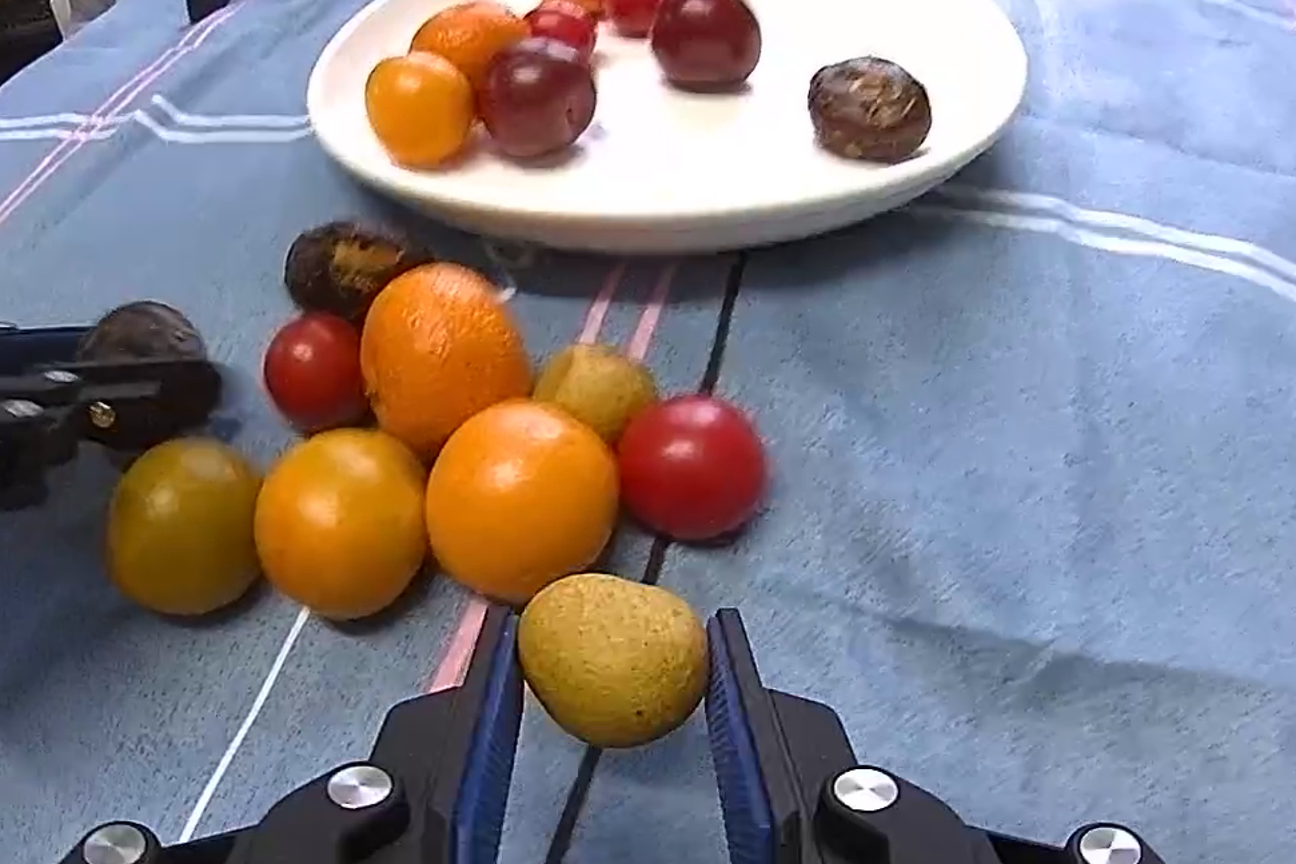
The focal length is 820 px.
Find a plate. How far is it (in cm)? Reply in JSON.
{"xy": [673, 170], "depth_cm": 24.9}
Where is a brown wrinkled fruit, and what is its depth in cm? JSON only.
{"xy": [865, 104], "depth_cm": 23.3}
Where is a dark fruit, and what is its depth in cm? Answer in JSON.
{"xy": [702, 38], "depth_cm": 26.0}
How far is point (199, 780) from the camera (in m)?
0.14
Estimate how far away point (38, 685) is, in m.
0.16
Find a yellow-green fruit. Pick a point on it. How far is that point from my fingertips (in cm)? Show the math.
Where the fingertips would meet: at (620, 652), depth ≈ 12.9 cm
Yellow-green fruit: at (613, 652), depth ≈ 11.0 cm
Forward = object depth − fingertip depth = 11.0 − 12.9 = -1.9 cm
Right of the fingertips ≈ -0.1 cm
Down from the fingertips ≈ -0.6 cm
Distance = √(forward² + right² + down²) = √((-1.9)² + (-0.1)² + (-0.6)²) = 2.0 cm
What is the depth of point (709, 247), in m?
0.21
